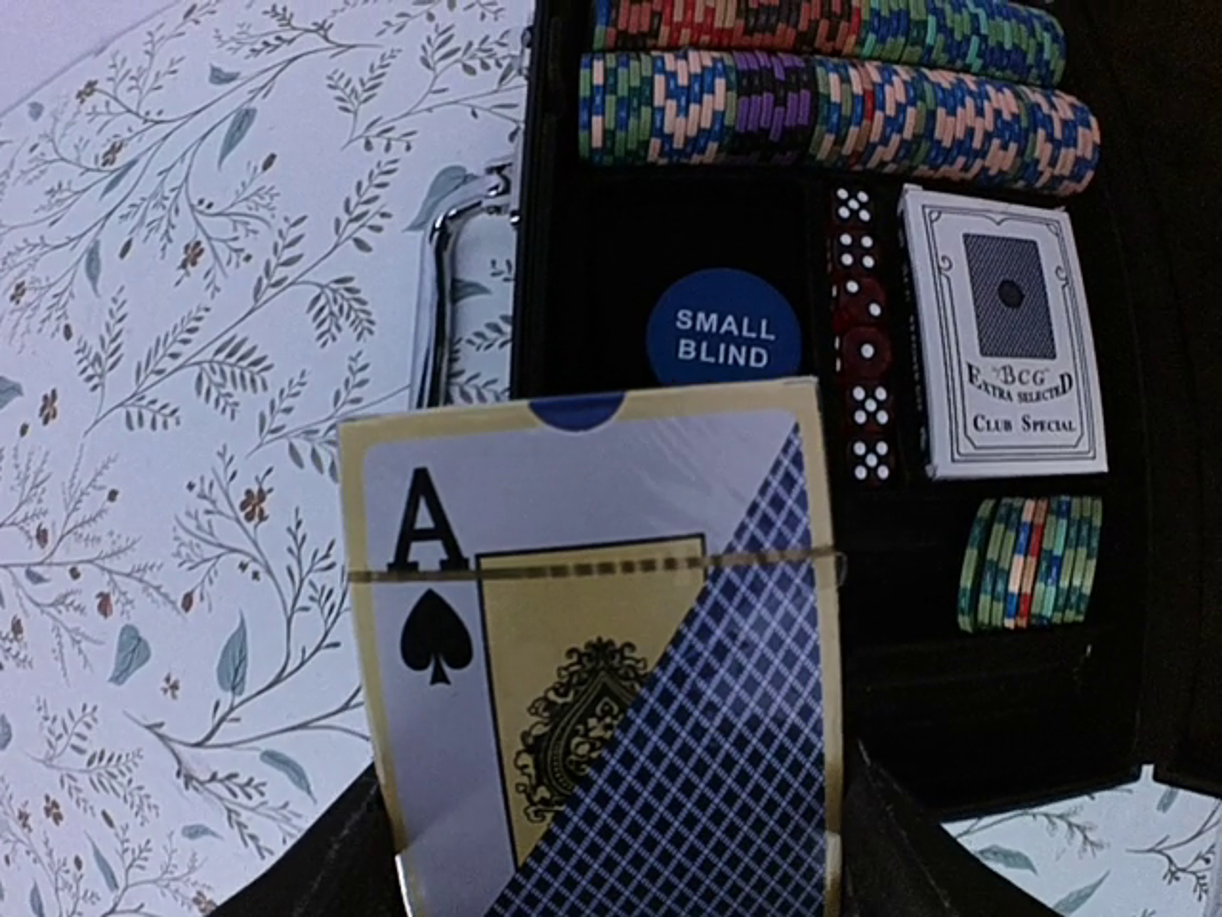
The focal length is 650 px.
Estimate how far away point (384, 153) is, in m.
0.223
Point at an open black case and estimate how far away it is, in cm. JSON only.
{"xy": [590, 258], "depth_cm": 19.3}
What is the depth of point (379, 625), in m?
0.077
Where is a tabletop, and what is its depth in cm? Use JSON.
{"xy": [210, 381], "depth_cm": 21.8}
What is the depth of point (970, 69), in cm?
17.8
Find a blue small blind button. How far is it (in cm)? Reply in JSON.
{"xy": [736, 339], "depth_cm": 19.4}
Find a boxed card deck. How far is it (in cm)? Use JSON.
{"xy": [608, 650], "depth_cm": 7.8}
